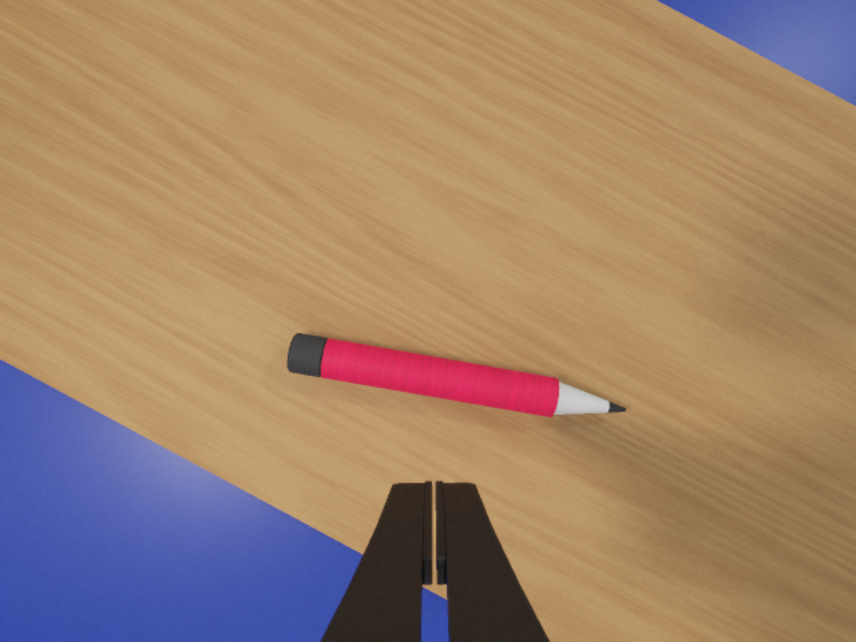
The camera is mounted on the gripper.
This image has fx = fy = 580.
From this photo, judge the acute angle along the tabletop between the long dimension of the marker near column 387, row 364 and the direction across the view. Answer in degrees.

10 deg.

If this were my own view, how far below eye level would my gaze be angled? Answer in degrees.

85 deg.

